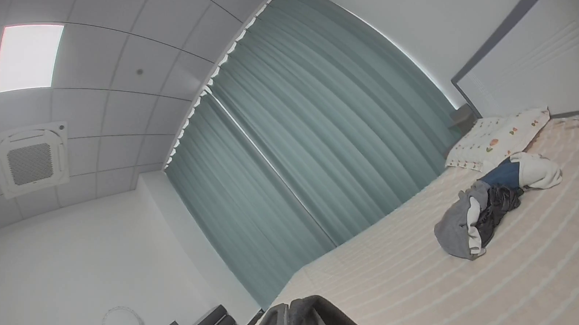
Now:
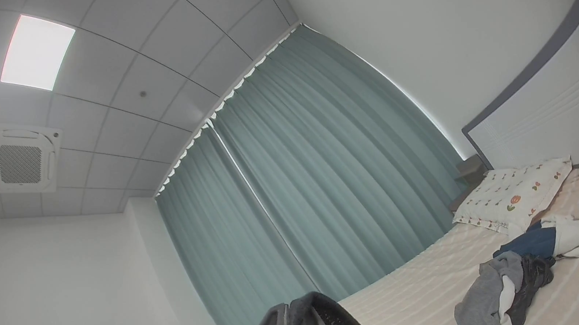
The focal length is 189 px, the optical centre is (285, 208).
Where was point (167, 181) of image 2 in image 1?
[174, 152]
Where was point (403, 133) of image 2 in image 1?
[397, 84]
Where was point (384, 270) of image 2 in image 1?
[383, 211]
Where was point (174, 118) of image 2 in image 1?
[172, 90]
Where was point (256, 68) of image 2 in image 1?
[247, 30]
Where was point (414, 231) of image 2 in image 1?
[410, 175]
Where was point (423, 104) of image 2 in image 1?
[415, 55]
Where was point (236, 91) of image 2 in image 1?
[230, 55]
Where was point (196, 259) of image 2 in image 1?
[212, 221]
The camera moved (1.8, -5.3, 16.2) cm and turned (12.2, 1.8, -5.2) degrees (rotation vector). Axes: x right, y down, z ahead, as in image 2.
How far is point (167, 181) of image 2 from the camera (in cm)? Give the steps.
Same point in image 1: (174, 152)
Lens distortion: too large to triangulate
Depth by eye ≈ 268.7 cm
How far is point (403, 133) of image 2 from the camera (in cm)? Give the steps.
Same point in image 1: (397, 84)
Lens distortion: too large to triangulate
Depth by eye ≈ 137.7 cm
